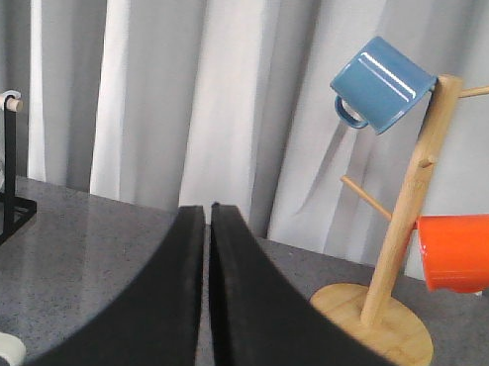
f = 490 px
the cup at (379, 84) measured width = 6.6 cm.
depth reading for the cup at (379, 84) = 43.4 cm.
